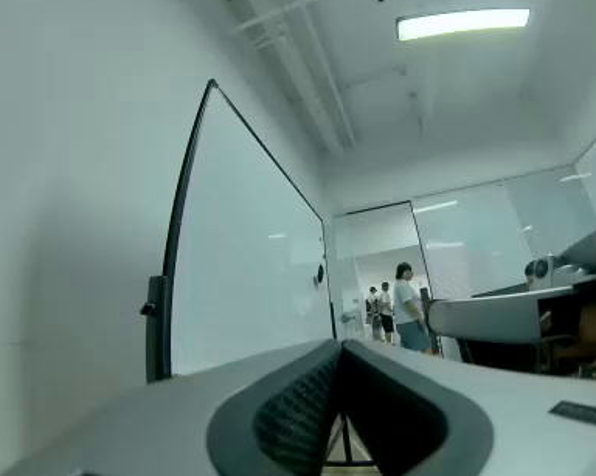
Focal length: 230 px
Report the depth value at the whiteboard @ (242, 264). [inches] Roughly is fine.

25 in

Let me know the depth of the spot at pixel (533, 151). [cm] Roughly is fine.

190 cm

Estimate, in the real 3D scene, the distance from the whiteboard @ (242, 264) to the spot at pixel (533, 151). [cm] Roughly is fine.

348 cm

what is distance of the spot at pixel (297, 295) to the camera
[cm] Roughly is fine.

96 cm

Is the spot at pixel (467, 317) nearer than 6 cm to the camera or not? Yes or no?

No

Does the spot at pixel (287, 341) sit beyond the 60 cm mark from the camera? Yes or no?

Yes

